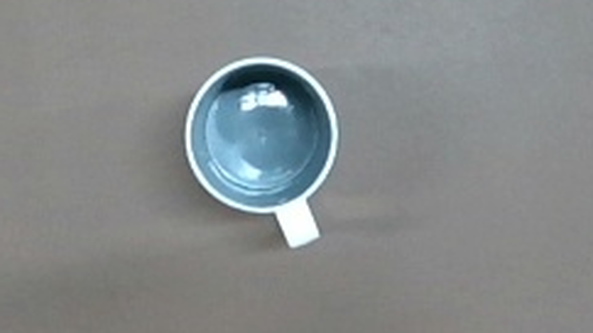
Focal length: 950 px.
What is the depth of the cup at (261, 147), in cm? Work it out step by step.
Real size ≈ 9.0 cm
Opposite edges: (187, 131), (333, 163)
Size in pixels = sqrt((333 - 187)^2 + (163 - 131)^2) = 149 px
Distance = focal length * real size / size in pixels = 950 * 9.0 / 149 = 57.4 cm
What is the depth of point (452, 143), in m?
0.60
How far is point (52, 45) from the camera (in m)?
0.59
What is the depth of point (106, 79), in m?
0.60
